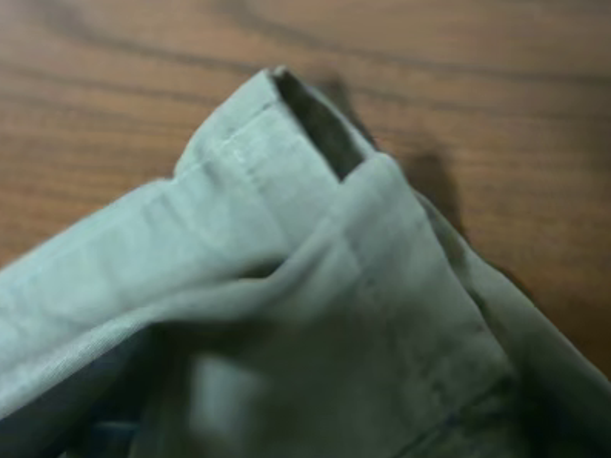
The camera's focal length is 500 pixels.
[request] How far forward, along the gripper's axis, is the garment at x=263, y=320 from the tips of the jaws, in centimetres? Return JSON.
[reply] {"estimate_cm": 2.3}
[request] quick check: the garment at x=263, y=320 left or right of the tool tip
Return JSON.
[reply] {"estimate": "left"}
